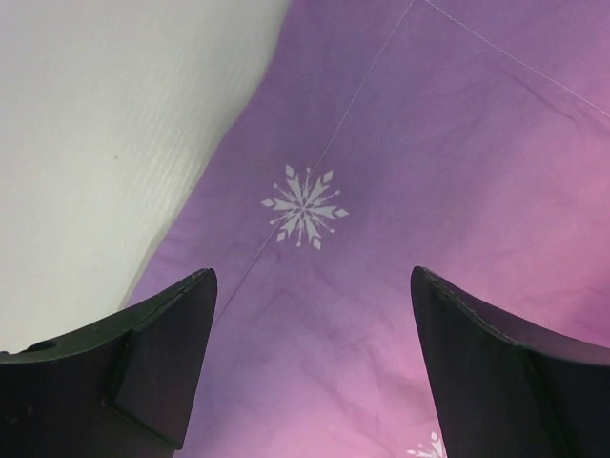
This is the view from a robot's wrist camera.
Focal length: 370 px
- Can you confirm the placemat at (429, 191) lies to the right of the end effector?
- Yes
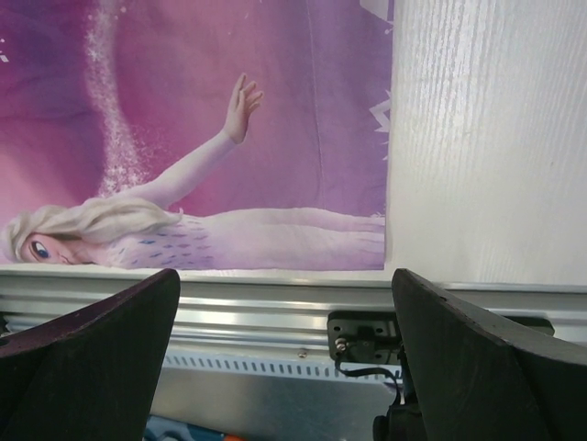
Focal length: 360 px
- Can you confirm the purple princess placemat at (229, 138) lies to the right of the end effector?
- No
